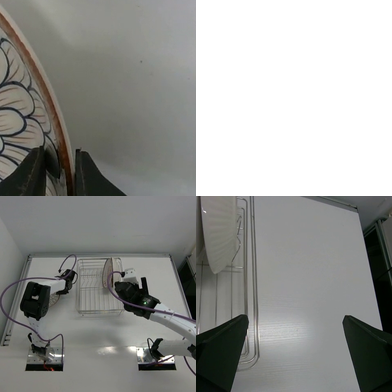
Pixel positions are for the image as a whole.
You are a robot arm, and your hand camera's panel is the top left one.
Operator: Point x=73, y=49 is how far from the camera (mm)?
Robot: around 144 millimetres
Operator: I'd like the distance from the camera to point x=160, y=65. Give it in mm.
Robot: around 133 millimetres
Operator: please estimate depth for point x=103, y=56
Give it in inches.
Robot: around 5.5 inches
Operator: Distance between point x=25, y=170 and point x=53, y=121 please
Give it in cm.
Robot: around 4.2 centimetres
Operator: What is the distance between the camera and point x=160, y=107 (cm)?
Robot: around 13.6 centimetres
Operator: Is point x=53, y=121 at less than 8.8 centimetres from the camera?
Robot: no
